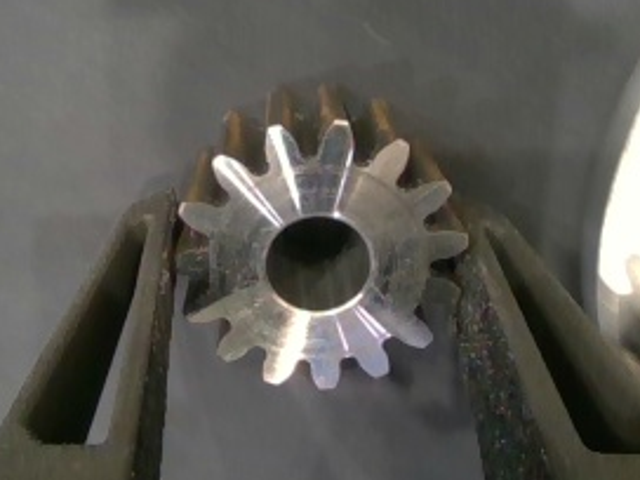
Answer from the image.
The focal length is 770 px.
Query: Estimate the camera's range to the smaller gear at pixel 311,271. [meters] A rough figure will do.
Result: That's 0.12 meters.
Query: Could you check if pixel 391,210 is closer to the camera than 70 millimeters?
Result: Nope
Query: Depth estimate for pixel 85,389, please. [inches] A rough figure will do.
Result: It's about 3 inches away.
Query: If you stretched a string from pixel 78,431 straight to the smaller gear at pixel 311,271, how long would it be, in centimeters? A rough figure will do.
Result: They're about 5 centimeters apart.
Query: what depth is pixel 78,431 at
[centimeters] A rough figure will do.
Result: I'd estimate 8 centimeters.
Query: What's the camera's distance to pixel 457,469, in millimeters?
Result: Close to 154 millimeters.
